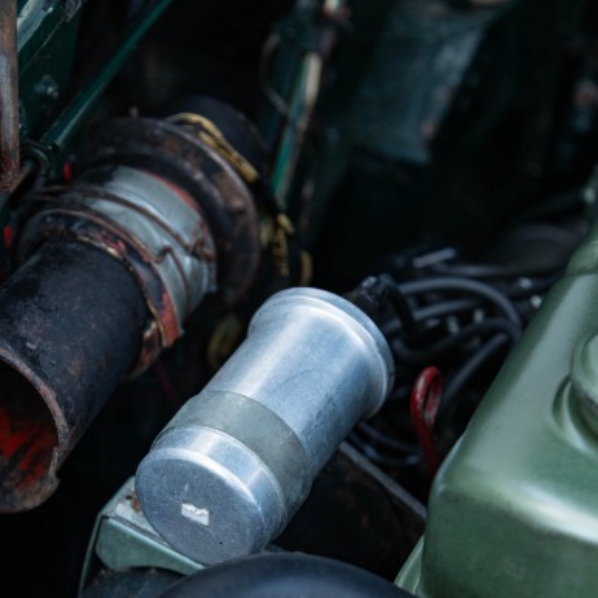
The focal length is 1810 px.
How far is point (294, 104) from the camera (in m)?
0.965
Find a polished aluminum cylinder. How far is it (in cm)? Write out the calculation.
Position in the image: (263, 427)
Edges: (170, 544), (359, 309)
Size in pixels = sqrt((359 - 170)^2 + (544 - 309)^2) = 302 px
Real size ≈ 11.1 cm
Distance from the camera = focal length * real size / size in pixels = 1810 * 11.1 / 302 = 66.5 cm
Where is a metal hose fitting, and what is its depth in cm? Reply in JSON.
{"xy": [82, 311], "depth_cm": 72.9}
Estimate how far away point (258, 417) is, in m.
0.660
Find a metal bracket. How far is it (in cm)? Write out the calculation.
Position in the image: (130, 541)
Edges: (95, 526), (200, 569)
Size in pixels = sqrt((200 - 95)^2 + (569 - 526)^2) = 113 px
Real size ≈ 4.5 cm
Distance from the camera = focal length * real size / size in pixels = 1810 * 4.5 / 113 = 72.1 cm
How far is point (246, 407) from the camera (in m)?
0.664
